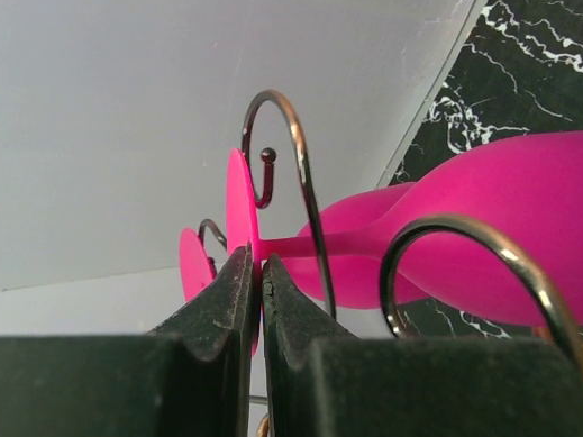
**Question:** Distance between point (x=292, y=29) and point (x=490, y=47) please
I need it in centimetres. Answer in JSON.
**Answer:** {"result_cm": 20.3}

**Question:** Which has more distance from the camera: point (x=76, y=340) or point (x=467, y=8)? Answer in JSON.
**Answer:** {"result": "point (x=467, y=8)"}

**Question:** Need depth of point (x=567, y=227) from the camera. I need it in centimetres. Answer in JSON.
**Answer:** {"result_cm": 15.8}

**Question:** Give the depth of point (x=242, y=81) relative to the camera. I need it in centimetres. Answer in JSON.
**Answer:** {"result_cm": 45.6}

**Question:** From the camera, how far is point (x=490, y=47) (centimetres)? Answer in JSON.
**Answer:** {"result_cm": 45.4}

